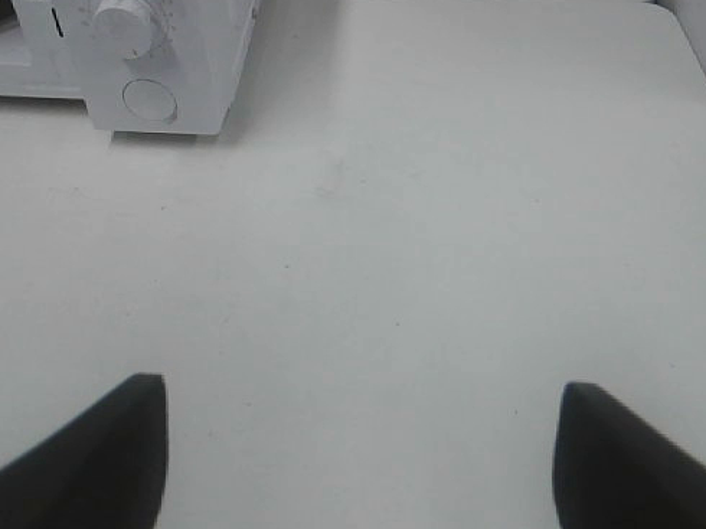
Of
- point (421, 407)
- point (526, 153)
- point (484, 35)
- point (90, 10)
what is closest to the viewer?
point (421, 407)

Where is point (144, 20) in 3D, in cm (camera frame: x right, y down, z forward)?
(-12.7, -14.8, 44.0)

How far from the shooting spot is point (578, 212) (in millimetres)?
488

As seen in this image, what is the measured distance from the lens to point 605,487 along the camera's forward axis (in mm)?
103

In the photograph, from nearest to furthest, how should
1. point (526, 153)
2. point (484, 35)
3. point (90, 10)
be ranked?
1. point (90, 10)
2. point (526, 153)
3. point (484, 35)

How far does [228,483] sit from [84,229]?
0.209 metres

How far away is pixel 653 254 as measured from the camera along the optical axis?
1.520 ft

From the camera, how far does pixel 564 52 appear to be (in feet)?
2.016

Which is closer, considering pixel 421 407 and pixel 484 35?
pixel 421 407

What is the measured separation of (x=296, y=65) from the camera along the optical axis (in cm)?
60.3

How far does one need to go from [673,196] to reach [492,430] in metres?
0.234

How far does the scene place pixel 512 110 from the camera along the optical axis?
562mm

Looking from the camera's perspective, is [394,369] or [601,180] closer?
[394,369]

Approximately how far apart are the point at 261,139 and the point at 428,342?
0.716ft

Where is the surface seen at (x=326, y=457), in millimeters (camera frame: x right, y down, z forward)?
(-13, 98, 370)

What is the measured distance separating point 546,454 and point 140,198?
1.021ft

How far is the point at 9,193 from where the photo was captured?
1.643 feet

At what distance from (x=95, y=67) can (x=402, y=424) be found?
0.310 meters

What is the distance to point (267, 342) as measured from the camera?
417 millimetres

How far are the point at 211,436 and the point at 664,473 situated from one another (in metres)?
0.316

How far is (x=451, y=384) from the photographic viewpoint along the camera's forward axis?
0.398 meters

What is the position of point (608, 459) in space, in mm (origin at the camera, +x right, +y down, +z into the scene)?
(36, 27, 102)
